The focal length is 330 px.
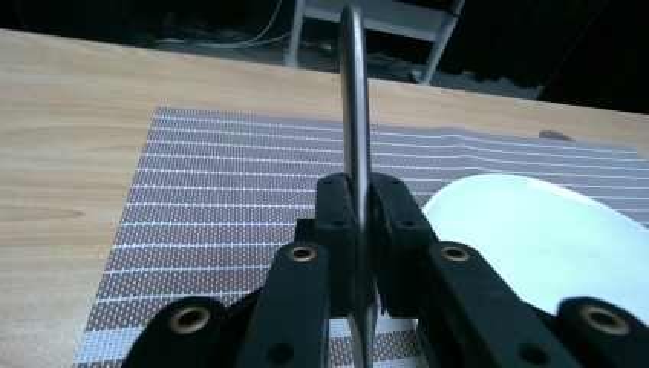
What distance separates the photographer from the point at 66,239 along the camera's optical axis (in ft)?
0.483

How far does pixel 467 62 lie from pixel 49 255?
228.3 cm

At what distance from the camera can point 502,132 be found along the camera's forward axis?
306mm

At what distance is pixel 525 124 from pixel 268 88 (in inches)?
9.99

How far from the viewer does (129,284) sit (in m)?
0.140

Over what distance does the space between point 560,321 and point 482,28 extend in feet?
7.344

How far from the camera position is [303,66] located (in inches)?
65.47

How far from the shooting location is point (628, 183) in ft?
0.945

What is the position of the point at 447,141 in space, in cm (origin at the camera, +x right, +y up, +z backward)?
(10.2, 3.4, -27.2)

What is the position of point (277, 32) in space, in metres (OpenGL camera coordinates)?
(-0.241, 0.793, -1.739)

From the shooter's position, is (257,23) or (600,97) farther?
(257,23)

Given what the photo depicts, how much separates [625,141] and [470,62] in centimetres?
192.0

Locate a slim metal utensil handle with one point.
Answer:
(352, 115)

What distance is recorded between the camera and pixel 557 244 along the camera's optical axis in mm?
204

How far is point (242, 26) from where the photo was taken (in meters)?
1.727

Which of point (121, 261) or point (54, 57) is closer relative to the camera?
point (121, 261)

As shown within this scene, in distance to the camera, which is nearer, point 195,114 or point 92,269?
point 92,269

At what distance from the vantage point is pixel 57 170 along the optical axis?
0.172 m
